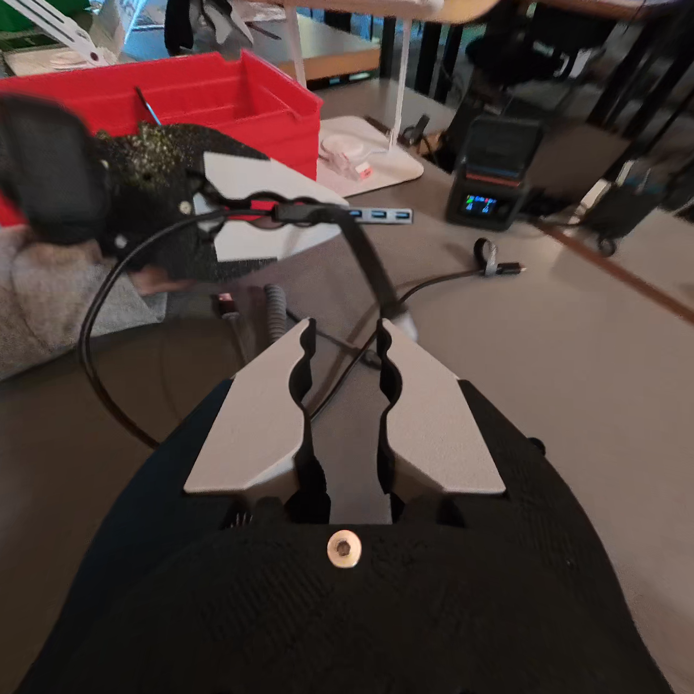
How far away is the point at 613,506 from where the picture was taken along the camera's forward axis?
0.189 meters

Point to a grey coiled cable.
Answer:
(276, 308)

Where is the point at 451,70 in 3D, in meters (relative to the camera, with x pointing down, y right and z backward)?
(-1.799, 0.680, -1.893)

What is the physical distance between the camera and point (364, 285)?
29.4 cm

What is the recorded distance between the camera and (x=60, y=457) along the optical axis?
19.6 cm

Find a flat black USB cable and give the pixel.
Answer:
(368,259)

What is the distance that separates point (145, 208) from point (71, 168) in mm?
81

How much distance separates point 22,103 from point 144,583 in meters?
0.139

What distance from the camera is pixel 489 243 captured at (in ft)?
1.033

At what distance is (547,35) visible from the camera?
3.990ft

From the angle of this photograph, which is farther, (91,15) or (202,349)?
(91,15)

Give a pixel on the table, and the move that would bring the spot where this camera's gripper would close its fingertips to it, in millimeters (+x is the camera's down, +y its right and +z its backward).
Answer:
(563, 375), offset (37, 180, -88)

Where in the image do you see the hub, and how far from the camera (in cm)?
(379, 214), 22.2 cm

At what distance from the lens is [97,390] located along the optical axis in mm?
204

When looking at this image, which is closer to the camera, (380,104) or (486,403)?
(486,403)

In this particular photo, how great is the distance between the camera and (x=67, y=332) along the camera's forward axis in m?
0.217

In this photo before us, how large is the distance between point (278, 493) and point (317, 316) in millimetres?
211

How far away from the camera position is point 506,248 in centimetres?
33.1

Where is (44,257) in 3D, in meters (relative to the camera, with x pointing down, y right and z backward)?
(-0.060, -0.202, -0.194)

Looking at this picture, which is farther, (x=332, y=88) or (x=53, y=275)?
(x=332, y=88)

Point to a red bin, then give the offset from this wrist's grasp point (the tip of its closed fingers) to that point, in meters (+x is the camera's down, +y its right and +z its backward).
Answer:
(188, 101), offset (-0.309, -0.209, -0.229)

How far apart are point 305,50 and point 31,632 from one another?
84.6cm

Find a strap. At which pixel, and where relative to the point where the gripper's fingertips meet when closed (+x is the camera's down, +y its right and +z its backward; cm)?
[488, 259], offset (-7.7, 14.5, -14.5)
